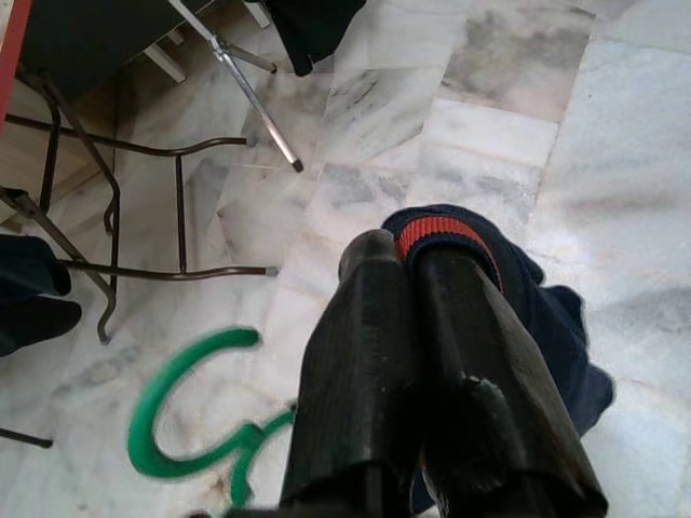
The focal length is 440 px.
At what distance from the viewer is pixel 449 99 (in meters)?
1.050

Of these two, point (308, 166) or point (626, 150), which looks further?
point (308, 166)

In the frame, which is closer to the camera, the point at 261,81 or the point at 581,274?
the point at 581,274

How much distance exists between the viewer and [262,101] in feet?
4.407

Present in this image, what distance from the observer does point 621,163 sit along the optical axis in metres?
0.834

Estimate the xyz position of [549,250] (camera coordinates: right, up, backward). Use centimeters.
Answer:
(38.8, 0.7, -83.6)

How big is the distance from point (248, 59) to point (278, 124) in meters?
0.189

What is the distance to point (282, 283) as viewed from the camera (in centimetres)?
107.9

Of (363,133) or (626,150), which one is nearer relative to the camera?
(626,150)

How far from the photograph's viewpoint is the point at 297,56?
1105mm

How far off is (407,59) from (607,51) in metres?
0.463

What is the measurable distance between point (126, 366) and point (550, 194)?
1178mm

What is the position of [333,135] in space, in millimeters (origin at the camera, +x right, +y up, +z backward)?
(-39, 320, -1171)

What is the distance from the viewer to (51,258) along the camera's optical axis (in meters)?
0.584

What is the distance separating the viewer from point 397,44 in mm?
1187

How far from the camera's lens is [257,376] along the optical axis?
1.027m

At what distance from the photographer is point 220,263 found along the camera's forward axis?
1188 millimetres

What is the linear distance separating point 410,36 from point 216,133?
660mm

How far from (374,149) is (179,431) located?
857 mm

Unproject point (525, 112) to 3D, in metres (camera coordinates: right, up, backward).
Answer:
(0.391, 0.312, -0.953)

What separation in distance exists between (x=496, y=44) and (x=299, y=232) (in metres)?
0.663
